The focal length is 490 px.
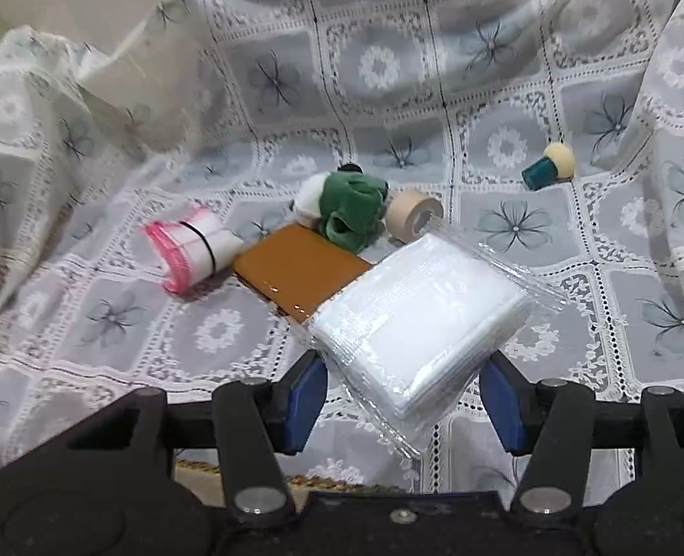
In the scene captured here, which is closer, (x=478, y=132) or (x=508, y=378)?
(x=508, y=378)

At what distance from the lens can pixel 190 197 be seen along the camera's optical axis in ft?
1.85

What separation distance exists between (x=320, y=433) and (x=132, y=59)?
0.49 m

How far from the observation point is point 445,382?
0.12 metres

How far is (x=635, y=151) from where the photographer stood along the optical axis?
39.1cm

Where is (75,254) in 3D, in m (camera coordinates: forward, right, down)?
(0.498, -0.306, -0.021)

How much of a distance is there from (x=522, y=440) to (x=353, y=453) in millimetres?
213

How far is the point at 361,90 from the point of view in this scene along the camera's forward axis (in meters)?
0.50

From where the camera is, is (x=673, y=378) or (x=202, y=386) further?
(x=202, y=386)

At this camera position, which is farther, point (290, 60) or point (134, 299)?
point (290, 60)

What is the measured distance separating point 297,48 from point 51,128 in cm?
33.8

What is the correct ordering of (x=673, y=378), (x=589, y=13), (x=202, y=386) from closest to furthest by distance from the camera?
(x=673, y=378)
(x=202, y=386)
(x=589, y=13)

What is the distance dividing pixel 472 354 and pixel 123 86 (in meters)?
0.60

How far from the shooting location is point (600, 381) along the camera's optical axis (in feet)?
0.93

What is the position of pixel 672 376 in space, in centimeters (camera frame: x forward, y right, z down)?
(26.0, 21.1, 6.9)

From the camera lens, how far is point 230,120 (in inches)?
23.08

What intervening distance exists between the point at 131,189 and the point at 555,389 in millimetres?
617

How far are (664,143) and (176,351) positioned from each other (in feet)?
1.45

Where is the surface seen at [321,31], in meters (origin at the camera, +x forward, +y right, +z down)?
(0.482, -0.028, -0.265)

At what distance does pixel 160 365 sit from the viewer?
1.241ft

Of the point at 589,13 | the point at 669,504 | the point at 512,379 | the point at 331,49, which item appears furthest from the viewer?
the point at 331,49

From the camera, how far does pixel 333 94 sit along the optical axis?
0.51m

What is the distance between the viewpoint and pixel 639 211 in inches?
15.16
